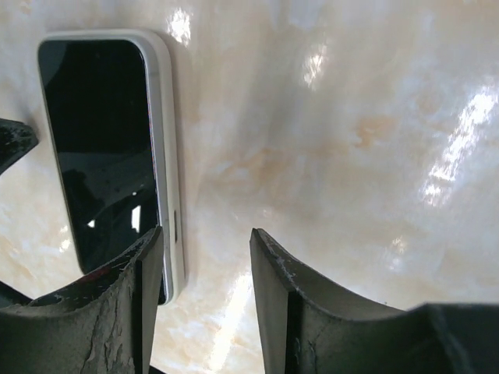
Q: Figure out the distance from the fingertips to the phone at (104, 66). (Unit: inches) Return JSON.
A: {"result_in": 3.6}
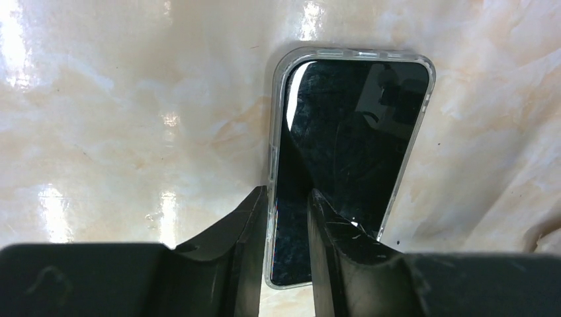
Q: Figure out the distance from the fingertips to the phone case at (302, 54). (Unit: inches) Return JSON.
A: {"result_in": 2.8}
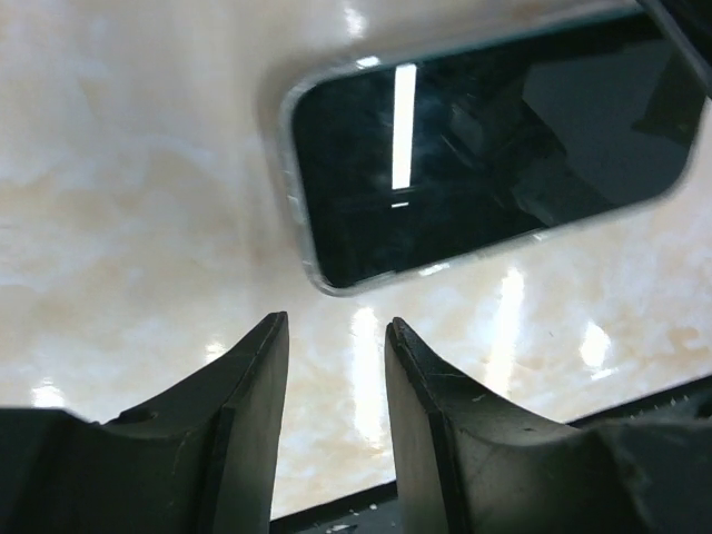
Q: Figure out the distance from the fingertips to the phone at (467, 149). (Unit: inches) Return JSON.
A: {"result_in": 2.8}
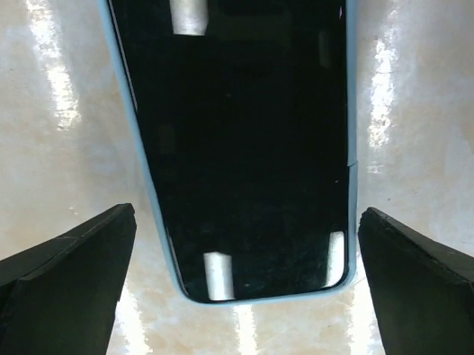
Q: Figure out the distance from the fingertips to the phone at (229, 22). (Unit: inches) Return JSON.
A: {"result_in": 2.8}
